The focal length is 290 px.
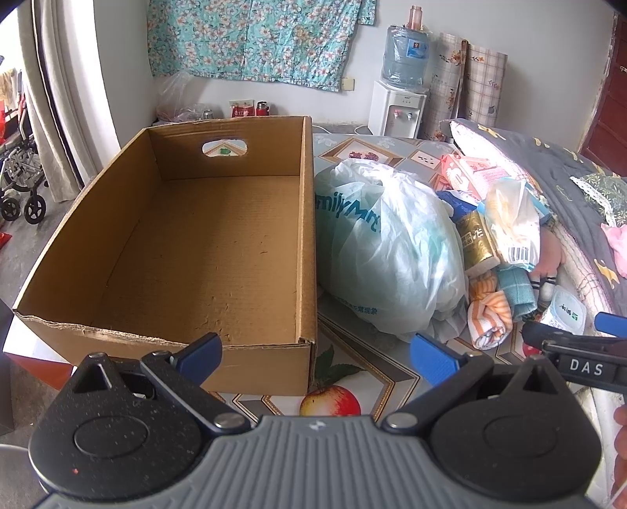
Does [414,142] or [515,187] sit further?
[414,142]

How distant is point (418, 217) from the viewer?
28.5 centimetres

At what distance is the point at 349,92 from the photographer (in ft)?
5.428

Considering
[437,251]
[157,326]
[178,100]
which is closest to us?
[437,251]

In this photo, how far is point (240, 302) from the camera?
333 millimetres

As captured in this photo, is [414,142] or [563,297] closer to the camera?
[563,297]

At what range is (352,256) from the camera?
0.303 metres

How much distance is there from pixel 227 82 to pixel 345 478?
1975mm

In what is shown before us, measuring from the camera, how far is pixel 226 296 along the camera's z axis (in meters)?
0.337

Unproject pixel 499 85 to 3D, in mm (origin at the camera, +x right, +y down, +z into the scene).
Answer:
(1195, -1192, 1365)

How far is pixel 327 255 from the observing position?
1.072 ft

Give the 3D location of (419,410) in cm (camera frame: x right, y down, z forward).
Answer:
(2.6, 3.6, 6.4)

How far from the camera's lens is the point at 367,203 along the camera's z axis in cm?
30.4

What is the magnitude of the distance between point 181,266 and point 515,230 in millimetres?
422

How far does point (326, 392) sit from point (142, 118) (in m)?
1.811

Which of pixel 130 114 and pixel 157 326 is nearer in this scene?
pixel 157 326

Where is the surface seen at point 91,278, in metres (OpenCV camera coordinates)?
(-0.285, 0.014, 0.292)

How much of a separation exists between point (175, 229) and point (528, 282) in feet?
1.662

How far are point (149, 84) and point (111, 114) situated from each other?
1.598ft

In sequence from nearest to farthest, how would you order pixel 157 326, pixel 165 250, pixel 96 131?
pixel 157 326, pixel 165 250, pixel 96 131

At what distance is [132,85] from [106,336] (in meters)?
1.694

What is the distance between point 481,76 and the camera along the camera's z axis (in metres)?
1.355

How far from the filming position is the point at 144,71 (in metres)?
1.246
